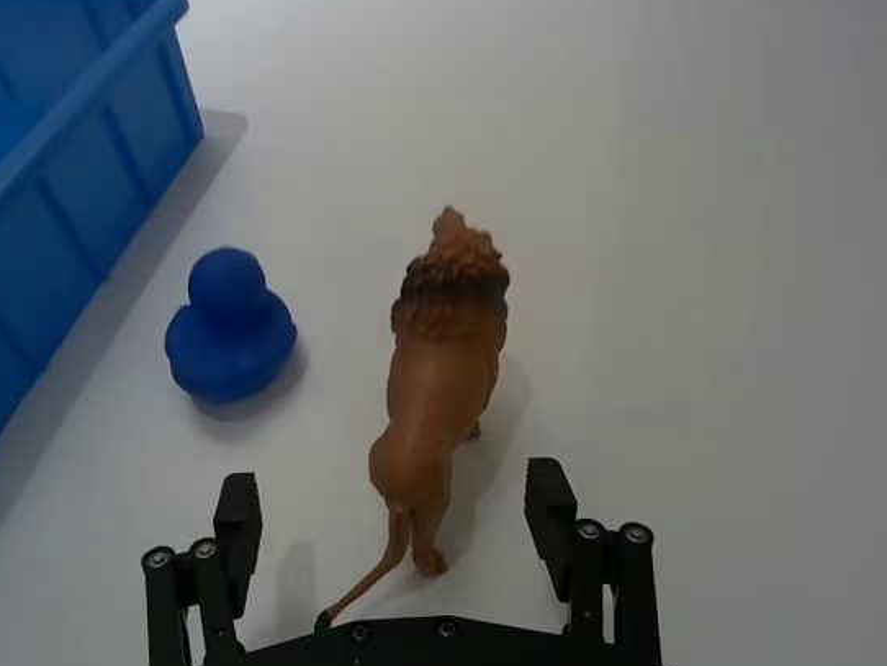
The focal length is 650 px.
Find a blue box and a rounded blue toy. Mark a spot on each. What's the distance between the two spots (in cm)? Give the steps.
Blue box: pixel (25, 110), depth ≈ 35.6 cm
Rounded blue toy: pixel (229, 342), depth ≈ 22.0 cm
Gap across the image ≈ 19.1 cm
Depth gap = 35.6 − 22.0 = 13.6 cm
Total distance = √(gap across the image² + depth gap²) = √(19.1² + 13.6²) = 23.4 cm
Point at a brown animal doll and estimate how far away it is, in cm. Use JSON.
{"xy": [450, 306], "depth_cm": 17.6}
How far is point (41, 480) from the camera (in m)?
0.219
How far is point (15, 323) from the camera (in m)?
0.227
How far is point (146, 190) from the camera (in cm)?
29.0
